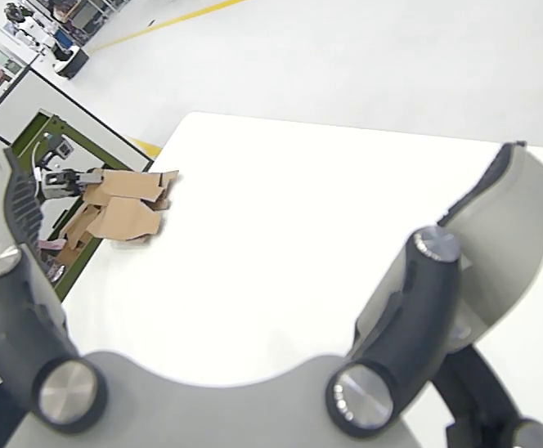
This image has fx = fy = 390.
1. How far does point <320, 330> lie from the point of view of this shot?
Its depth is about 42.6 cm.
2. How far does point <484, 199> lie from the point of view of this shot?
Its depth is about 8.3 cm.
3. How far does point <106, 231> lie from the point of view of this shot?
Its depth is about 73.2 cm.
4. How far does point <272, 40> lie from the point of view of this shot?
Its depth is about 208.2 cm.
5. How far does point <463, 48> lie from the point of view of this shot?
Its depth is about 124.7 cm.
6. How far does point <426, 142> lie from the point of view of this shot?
Its depth is about 43.1 cm.
